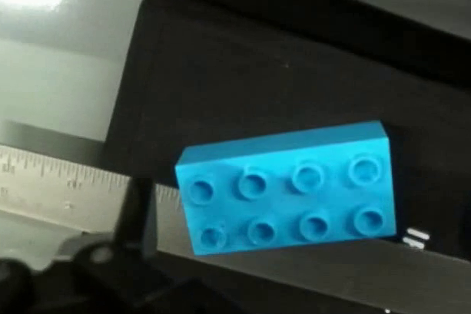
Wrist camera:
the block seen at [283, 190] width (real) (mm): 43
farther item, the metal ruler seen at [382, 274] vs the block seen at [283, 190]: metal ruler
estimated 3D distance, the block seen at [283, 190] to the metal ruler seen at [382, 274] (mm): 71
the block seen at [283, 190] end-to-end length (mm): 78
